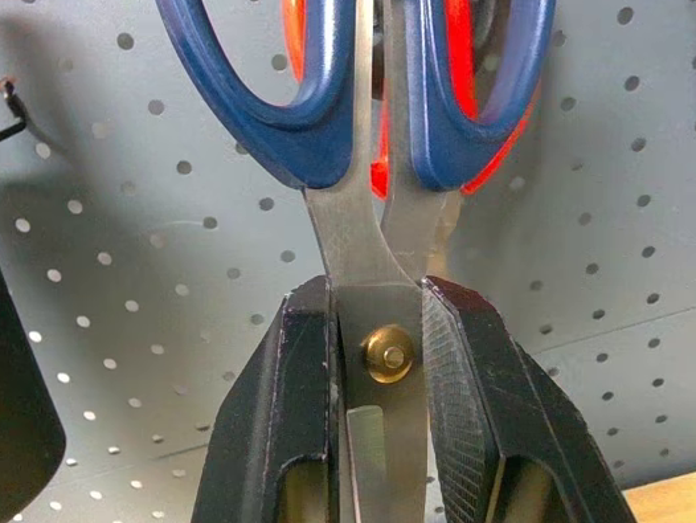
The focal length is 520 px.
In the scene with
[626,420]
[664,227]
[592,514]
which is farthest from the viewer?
[626,420]

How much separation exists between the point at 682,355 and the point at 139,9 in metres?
0.302

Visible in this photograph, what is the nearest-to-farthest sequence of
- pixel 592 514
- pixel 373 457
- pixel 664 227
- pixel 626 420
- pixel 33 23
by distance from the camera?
pixel 592 514 < pixel 373 457 < pixel 33 23 < pixel 664 227 < pixel 626 420

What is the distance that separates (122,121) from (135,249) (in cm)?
5.7

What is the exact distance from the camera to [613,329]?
265 millimetres

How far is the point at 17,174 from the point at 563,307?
0.833 feet

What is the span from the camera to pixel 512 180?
0.224 meters

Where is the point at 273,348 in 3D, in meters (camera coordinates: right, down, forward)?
(-0.011, 0.013, 0.076)

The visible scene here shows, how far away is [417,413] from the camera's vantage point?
10.1cm

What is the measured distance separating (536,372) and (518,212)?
0.170 meters

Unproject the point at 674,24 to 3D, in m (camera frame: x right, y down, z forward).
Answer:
(0.124, -0.091, 0.199)

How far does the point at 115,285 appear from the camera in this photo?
237 mm

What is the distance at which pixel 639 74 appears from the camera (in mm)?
207

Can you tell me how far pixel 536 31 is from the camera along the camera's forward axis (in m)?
0.102

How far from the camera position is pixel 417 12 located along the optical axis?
9.1cm

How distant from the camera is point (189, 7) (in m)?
0.072

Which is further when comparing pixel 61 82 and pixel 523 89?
pixel 61 82

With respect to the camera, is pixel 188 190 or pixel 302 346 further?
pixel 188 190

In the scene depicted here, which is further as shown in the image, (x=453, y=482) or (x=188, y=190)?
(x=188, y=190)

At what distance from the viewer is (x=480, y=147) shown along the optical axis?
0.320ft

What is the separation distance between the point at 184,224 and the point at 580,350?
20.4 centimetres

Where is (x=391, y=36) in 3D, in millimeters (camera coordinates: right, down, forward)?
(8, -40, 92)

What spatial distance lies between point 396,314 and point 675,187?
0.194m
